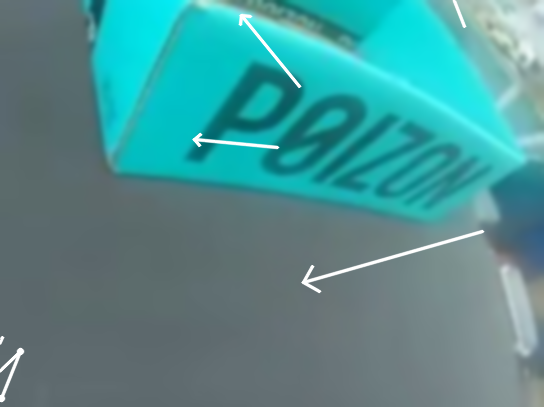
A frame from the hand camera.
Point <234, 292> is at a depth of 32.2 centimetres.
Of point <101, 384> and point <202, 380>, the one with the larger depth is point <202, 380>.
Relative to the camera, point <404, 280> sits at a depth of 45.6 centimetres.
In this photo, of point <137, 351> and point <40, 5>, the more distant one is point <40, 5>.
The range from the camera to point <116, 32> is 29.6 centimetres.
